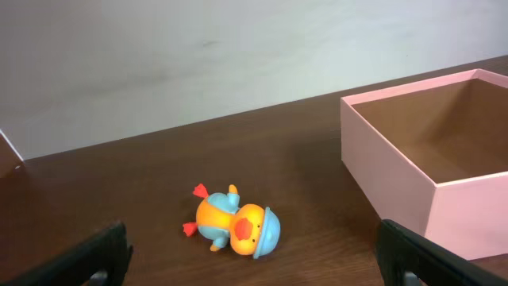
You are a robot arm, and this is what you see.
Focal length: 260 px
**How far forward along the gripper's pointing direction does the box at (425, 126) sit relative to the gripper's fingertips? Answer in mm.**
267 mm

**left or right of the jaws: the box at (425, 126)**
right

**How far forward is the orange-and-blue duck at (246, 226), measured from the fingertips along where the gripper points? Answer in mm.**
133 mm

